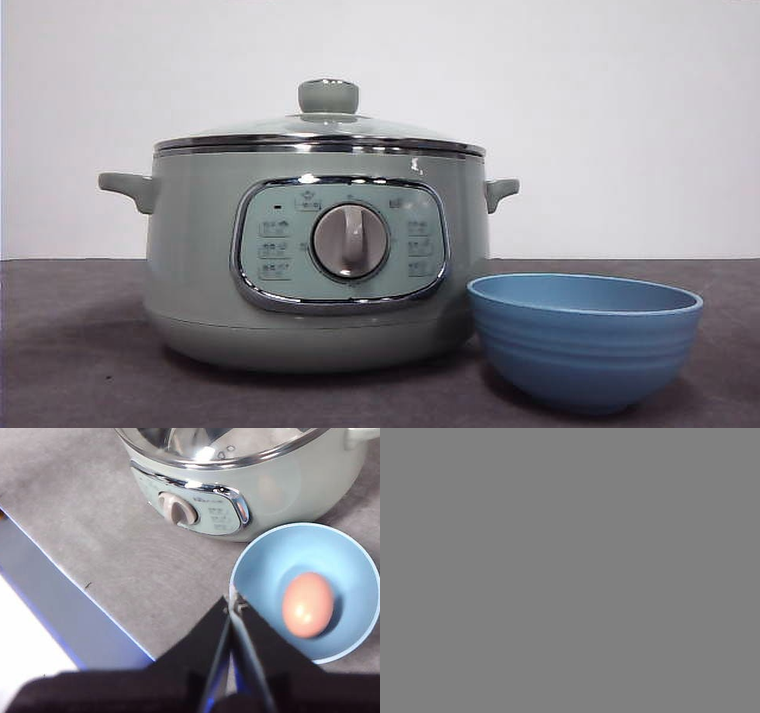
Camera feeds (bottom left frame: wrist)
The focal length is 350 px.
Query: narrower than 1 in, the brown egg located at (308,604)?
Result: no
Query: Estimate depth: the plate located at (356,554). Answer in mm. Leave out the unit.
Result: 297
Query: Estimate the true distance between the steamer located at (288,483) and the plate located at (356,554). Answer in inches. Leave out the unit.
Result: 3.3
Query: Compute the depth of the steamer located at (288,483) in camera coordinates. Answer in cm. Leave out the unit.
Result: 28.3
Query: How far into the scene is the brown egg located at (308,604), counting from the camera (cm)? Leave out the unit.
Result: 29.3
